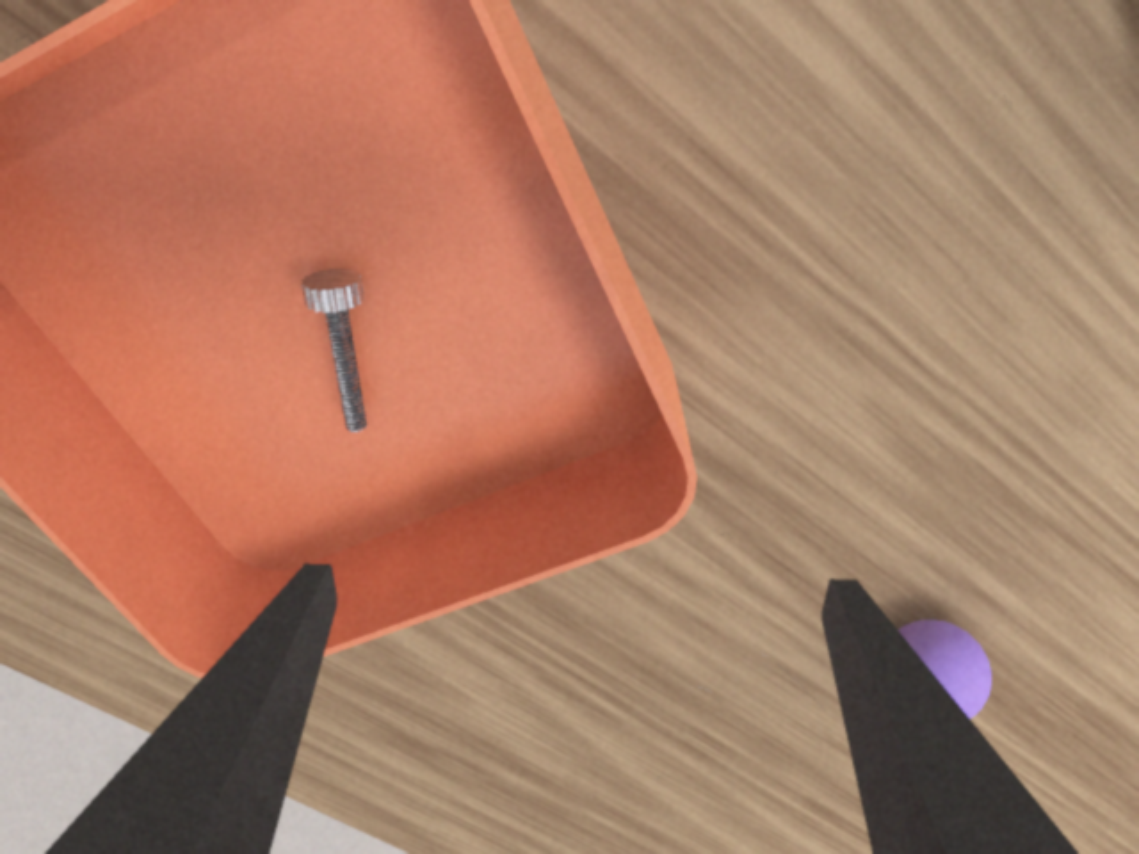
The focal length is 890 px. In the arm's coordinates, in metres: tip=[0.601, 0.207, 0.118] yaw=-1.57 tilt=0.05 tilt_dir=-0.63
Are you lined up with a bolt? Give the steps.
Bolt: pixel (335, 301)
Spot straight below the gripper: (573, 261)
Offset right in the picture ~ -0.075 m
Offset up in the picture ~ -0.007 m
Picture right, in the arm's axes = (cos(yaw), sin(yaw)) = (cos(-1.57), sin(-1.57)) = (0.001, -1.000)
Picture up, in the arm's axes = (-sin(yaw), cos(yaw)) = (1.000, 0.001)
Move = offset right * picture right + offset up * picture up = -0.075 * (0.001, -1.000) + (-0.007) * (1.000, 0.001) = (-0.007, 0.075) m
New position = tip + move = (0.601, 0.207) + (-0.007, 0.075) = (0.594, 0.282) m
Length of the move = sqrt((-0.007)**2 + 0.075**2) = 0.075 m
Lined up (within 0.02 m)? 0.075 >= 0.02, so no
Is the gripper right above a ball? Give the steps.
Ball: pixel (953, 660)
Spot straight below the gripper: (573, 261)
Offset right in the picture ~ 0.152 m
Offset up in the picture ~ -0.152 m
Picture right, in the arm's axes = (cos(yaw), sin(yaw)) = (cos(-1.57), sin(-1.57)) = (0.001, -1.000)
Picture up, in the arm's axes = (-sin(yaw), cos(yaw)) = (1.000, 0.001)
Move = offset right * picture right + offset up * picture up = 0.152 * (0.001, -1.000) + (-0.152) * (1.000, 0.001) = (-0.152, -0.152) m
New position = tip + move = (0.601, 0.207) + (-0.152, -0.152) = (0.449, 0.055) m
Length of the move = sqrt((-0.152)**2 + (-0.152)**2) = 0.215 m
Lined up (within 0.02 m)? 0.215 >= 0.02, so no
